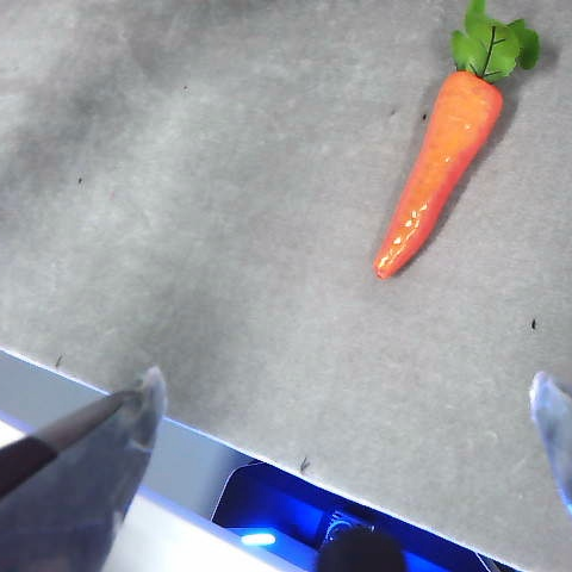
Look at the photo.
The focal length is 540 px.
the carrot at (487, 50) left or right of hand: Right.
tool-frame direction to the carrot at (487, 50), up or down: Up.
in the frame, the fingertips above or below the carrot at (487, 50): Below.
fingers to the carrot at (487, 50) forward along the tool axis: 10 inches.
